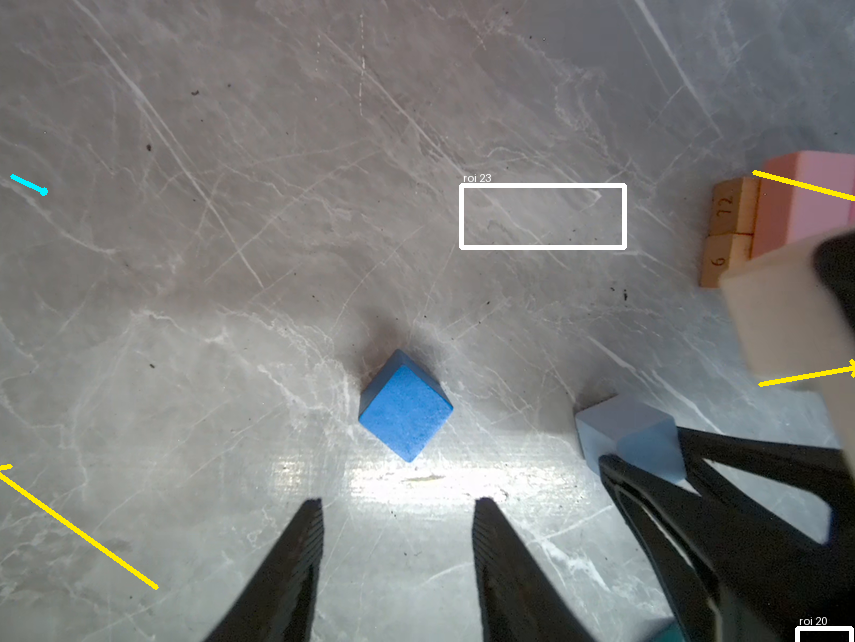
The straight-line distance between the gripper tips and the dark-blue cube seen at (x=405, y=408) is 5.8 centimeters.
